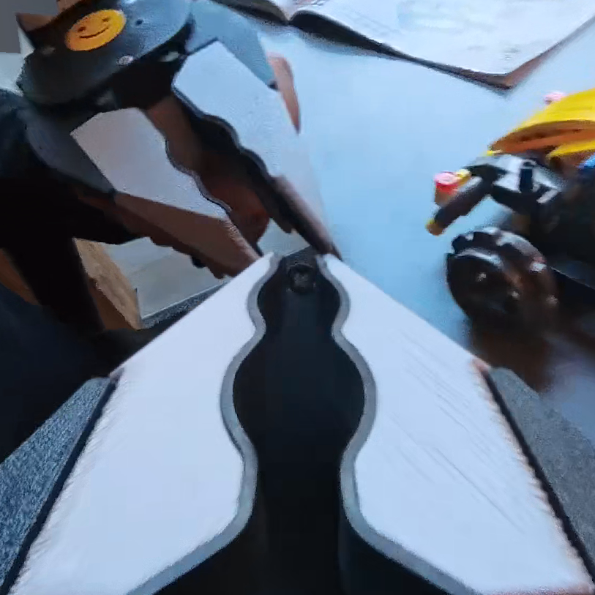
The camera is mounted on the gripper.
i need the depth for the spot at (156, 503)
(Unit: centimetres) About 7.3 centimetres
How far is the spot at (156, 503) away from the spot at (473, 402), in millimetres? About 49 millimetres
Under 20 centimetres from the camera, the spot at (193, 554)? Yes
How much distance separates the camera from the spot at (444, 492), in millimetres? About 75 millimetres
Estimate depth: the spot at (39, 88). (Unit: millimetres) About 230 millimetres
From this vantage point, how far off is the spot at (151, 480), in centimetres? About 7.6 centimetres
